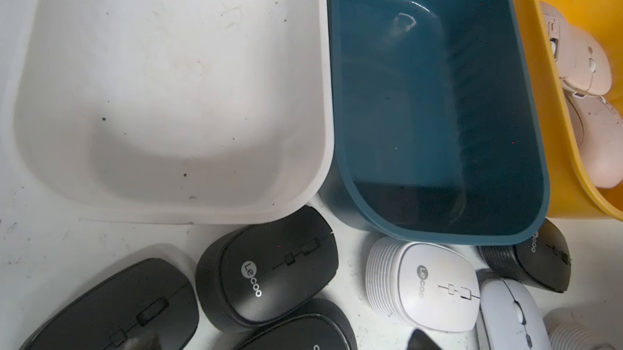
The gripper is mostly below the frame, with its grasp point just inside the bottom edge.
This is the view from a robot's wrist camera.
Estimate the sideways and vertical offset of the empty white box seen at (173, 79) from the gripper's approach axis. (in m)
In the gripper's own frame, pointing the fingers straight at the empty white box seen at (173, 79) calls for a shift of 0.082 metres left and 0.050 metres up.
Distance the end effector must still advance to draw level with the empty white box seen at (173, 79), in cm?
The gripper's remaining advance to be level with the empty white box seen at (173, 79) is 16.6 centimetres.
